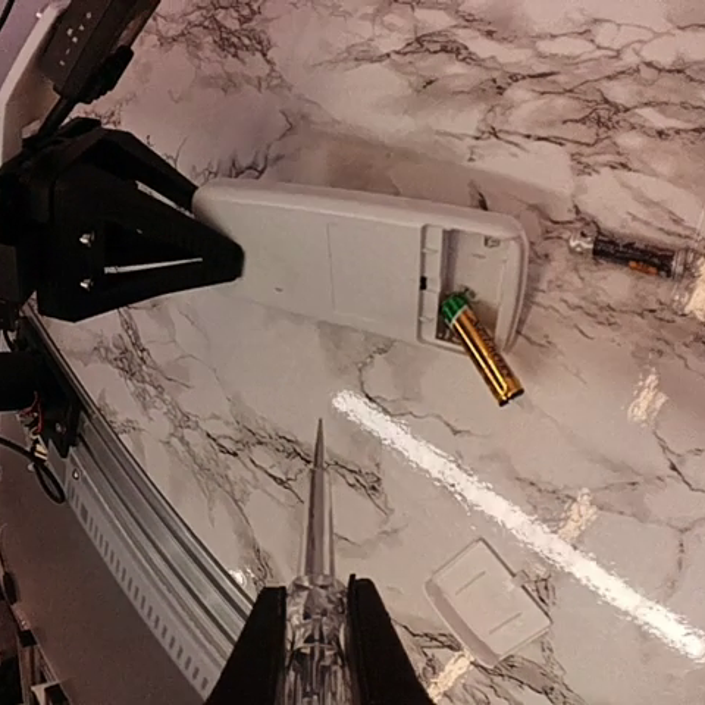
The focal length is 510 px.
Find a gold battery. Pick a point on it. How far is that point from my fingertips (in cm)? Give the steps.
Where the fingertips would meet: at (314, 602), depth: about 9.4 cm
Gold battery: at (458, 316), depth: about 17.1 cm
Forward = object depth - fingertip depth = 17.1 - 9.4 = 7.7 cm
Right of the fingertips: about 5.2 cm
Down from the fingertips: about -6.2 cm
Total distance = sqrt(forward^2 + right^2 + down^2) = sqrt(7.7^2 + 5.2^2 + (-6.2)^2) = 11.2 cm
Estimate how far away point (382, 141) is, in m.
0.22
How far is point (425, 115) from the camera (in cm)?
20.1
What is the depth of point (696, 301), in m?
0.13
